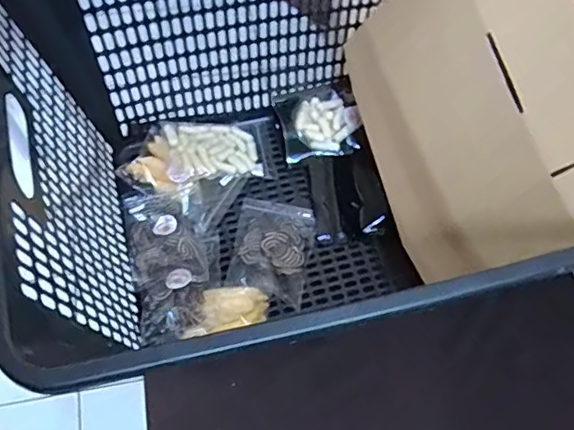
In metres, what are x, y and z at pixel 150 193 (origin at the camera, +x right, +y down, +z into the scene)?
(-0.173, -0.028, 0.703)

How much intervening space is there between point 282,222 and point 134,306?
20.7 cm

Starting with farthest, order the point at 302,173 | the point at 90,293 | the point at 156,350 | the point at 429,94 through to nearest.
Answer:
1. the point at 302,173
2. the point at 429,94
3. the point at 90,293
4. the point at 156,350

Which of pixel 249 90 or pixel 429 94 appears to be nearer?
pixel 429 94

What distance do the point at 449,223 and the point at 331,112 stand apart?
25.3 cm

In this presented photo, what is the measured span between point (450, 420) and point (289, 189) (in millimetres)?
337

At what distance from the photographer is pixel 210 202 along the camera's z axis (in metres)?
0.708

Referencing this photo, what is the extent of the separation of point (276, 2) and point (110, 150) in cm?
27.8

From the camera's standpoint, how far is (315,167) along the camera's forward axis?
73.3 centimetres

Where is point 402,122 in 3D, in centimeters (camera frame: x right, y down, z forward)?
(13.2, -10.5, 63.1)

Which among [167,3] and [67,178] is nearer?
[67,178]

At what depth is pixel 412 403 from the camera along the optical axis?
625 millimetres

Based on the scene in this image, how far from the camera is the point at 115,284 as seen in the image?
59.1cm

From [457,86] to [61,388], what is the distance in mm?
449

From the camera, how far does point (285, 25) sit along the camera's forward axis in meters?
0.680

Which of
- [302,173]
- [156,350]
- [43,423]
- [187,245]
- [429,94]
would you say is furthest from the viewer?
[43,423]

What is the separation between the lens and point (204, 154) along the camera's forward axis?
2.347 ft

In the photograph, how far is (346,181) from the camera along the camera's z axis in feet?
2.418

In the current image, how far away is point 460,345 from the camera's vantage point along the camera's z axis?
644 mm

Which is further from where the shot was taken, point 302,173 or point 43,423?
point 43,423

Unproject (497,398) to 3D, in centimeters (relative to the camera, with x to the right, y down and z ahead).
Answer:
(24.2, 21.1, 63.6)

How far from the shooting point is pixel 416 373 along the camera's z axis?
63.3 centimetres

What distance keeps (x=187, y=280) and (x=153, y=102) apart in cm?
24.1
